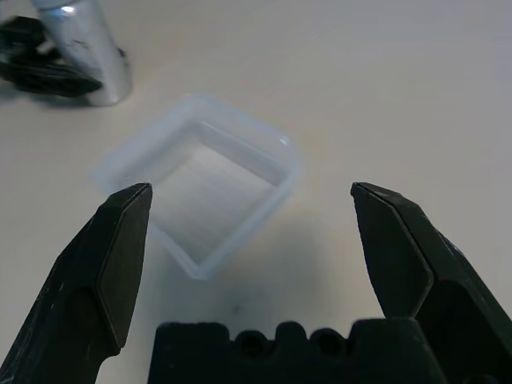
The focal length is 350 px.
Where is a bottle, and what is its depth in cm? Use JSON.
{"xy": [70, 12], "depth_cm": 30.0}
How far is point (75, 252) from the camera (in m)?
0.086
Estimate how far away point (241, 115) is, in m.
0.306
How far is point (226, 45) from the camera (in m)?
0.393
